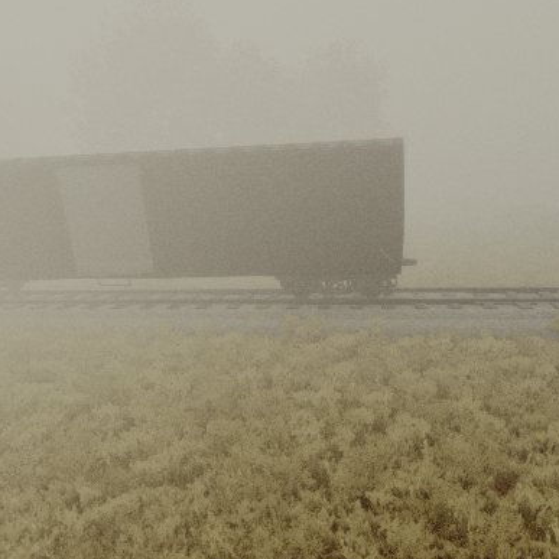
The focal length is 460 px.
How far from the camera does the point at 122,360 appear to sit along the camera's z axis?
12.4 meters

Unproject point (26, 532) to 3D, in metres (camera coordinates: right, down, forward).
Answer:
(-3.36, 3.39, 6.11)

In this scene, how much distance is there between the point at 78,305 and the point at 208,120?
69.6 ft

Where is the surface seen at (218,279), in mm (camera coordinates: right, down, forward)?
(-2682, 95, 21500)

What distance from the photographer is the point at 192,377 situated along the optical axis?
10.7 m

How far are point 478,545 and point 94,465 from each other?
19.6 ft

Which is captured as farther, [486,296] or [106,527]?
[486,296]

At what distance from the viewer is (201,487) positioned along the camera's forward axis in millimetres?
6706

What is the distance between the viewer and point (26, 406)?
31.9ft

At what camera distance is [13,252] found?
1660cm

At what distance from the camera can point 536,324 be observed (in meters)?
12.4

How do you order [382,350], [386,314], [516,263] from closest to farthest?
[382,350]
[386,314]
[516,263]

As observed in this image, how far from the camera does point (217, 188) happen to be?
14619 millimetres

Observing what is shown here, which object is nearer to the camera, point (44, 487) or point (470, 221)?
point (44, 487)

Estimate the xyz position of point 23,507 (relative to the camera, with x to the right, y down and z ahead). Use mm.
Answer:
(-3664, 3304, 6643)

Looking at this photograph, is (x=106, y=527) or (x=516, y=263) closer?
(x=106, y=527)

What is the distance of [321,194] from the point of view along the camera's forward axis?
14.0 m

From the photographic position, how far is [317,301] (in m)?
15.3

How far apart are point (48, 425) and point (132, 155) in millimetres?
9371

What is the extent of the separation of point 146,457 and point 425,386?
17.6 ft

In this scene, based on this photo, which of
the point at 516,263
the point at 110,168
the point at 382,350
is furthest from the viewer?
the point at 516,263

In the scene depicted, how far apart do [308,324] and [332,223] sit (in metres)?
3.16

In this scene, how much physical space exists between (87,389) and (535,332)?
11.5 metres
